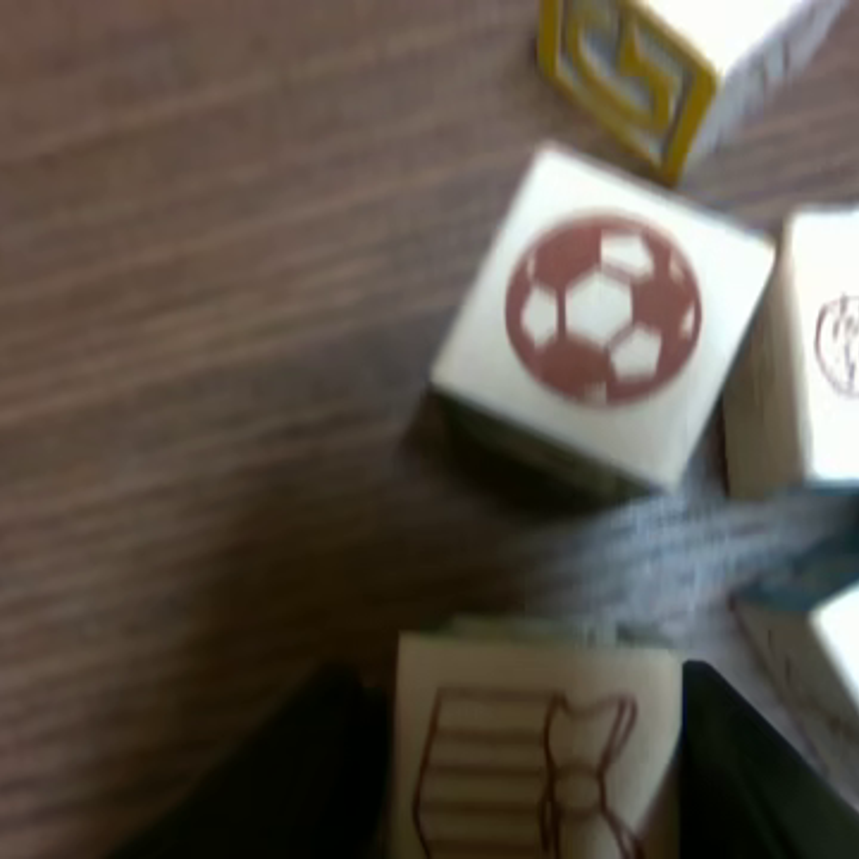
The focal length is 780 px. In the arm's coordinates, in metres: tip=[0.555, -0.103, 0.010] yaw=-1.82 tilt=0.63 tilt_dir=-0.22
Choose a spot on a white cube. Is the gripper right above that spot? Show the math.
White cube: at (621, 282)
Spot straight below the gripper: (490, 704)
Offset right in the picture: about 0.014 m
Offset up in the picture: about 0.048 m
Picture right, in the arm's axes = (cos(yaw), sin(yaw)) = (cos(-1.82), sin(-1.82)) = (-0.247, -0.969)
Picture up, in the arm's axes = (-sin(yaw), cos(yaw)) = (0.969, -0.247)
Move = offset right * picture right + offset up * picture up = 0.014 * (-0.247, -0.969) + 0.048 * (0.969, -0.247) = (0.043, -0.025) m
Target = tip + move = (0.555, -0.103) + (0.043, -0.025) = (0.598, -0.128) m
Length of the move = sqrt(0.043^2 + (-0.025)^2) = 0.050 m
Lined up (within 0.02 m)? 0.050 >= 0.02, so no
